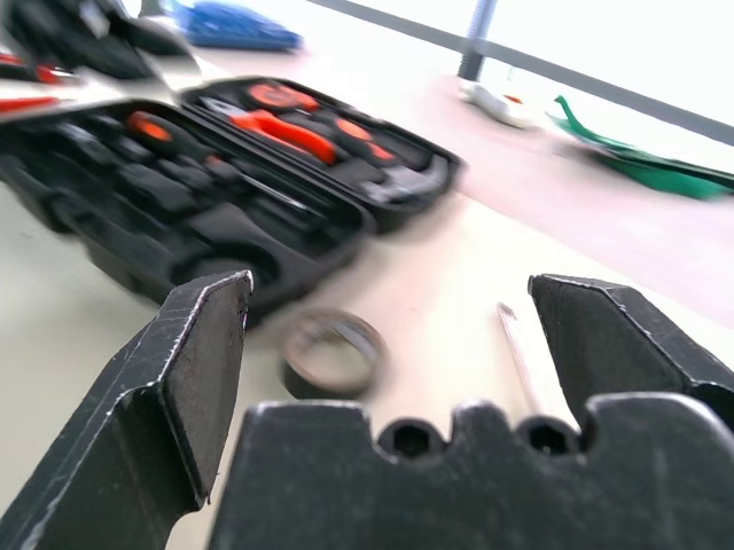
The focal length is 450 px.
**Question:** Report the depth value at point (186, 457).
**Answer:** 6.4 cm from the camera.

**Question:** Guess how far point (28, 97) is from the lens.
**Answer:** The camera is 39.8 cm from point (28, 97).

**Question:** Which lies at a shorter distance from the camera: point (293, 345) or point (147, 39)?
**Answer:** Pretty sure it's point (293, 345).

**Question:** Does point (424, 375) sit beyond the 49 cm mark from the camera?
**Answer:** no

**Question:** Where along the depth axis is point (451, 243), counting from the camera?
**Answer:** The camera is 34.2 cm from point (451, 243).

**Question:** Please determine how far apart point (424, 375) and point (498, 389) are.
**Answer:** The distance is about 4.0 cm.

